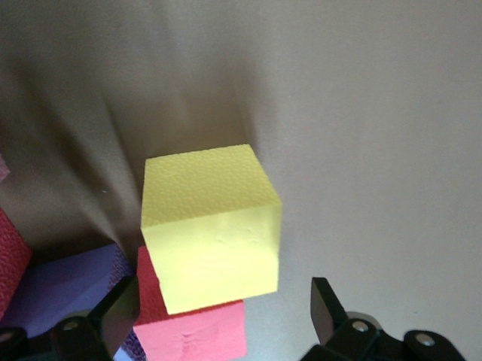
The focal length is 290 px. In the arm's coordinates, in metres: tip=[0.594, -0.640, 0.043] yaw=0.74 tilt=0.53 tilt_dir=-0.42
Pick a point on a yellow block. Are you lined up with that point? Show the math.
Yellow block: pixel (212, 222)
Going straight down, the gripper lands at: (225, 293)
Error right in the image ≈ -0.003 m
Error up in the image ≈ 0.061 m
Image right, in the arm's axes = (cos(yaw), sin(yaw)) = (cos(0.74), sin(0.74)) = (0.738, 0.674)
Image up, in the arm's axes = (-sin(yaw), cos(yaw)) = (-0.674, 0.738)
Move = error right · image right + error up · image up = -0.003 · (0.738, 0.674) + 0.061 · (-0.674, 0.738) = (-0.043, 0.043) m
New position = tip + move = (0.594, -0.640) + (-0.043, 0.043) = (0.551, -0.597) m
Distance to move = √((-0.043)² + 0.043²) = 0.061 m
Lined up (within 0.02 m)? 0.061 ≥ 0.02, so no
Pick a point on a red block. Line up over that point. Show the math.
Red block: pixel (208, 334)
Going straight down, the gripper lands at: (225, 293)
Error right in the image ≈ -0.012 m
Error up in the image ≈ -0.024 m
Image right, in the arm's axes = (cos(yaw), sin(yaw)) = (cos(0.74), sin(0.74)) = (0.738, 0.674)
Image up, in the arm's axes = (-sin(yaw), cos(yaw)) = (-0.674, 0.738)
Move = error right · image right + error up · image up = -0.012 · (0.738, 0.674) + (-0.024) · (-0.674, 0.738) = (0.007, -0.026) m
New position = tip + move = (0.594, -0.640) + (0.007, -0.026) = (0.601, -0.666) m
Distance to move = √(0.007² + (-0.026)²) = 0.027 m
Lined up before moving (within 0.02 m)? 0.027 ≥ 0.02, so no
